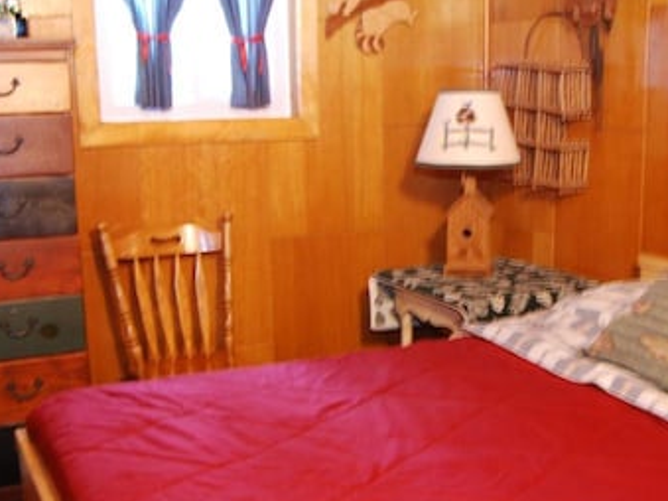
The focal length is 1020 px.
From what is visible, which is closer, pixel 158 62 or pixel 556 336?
pixel 556 336

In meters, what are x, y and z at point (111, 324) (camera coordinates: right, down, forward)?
(-0.87, 0.29, 4.00)

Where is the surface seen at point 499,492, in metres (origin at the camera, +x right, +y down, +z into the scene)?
(0.35, 0.51, 2.12)

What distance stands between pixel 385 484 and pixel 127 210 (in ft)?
6.91

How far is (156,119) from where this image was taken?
404 cm

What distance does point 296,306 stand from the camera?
4.30 metres

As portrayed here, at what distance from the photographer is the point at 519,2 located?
419cm

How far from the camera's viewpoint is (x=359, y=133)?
14.1 ft

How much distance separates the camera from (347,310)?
4.39m

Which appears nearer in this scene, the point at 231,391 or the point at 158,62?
the point at 231,391

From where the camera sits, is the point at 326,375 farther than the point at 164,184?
No

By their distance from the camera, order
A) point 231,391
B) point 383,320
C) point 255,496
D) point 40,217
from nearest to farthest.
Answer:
point 255,496 → point 231,391 → point 40,217 → point 383,320

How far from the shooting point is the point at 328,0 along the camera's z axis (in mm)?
4178

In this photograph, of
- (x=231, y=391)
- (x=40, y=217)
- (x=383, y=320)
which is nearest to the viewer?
(x=231, y=391)

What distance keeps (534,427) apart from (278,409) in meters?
0.67

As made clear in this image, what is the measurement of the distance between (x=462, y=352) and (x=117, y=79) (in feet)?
5.91

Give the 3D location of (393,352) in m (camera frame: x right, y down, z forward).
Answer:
(0.18, 0.32, 3.18)

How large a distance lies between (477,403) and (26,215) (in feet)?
5.56

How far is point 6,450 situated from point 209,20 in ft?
6.00

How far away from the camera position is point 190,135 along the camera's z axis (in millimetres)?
4031

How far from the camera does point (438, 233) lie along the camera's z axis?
451 cm

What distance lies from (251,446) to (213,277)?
1753mm

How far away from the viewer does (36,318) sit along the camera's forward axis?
351cm
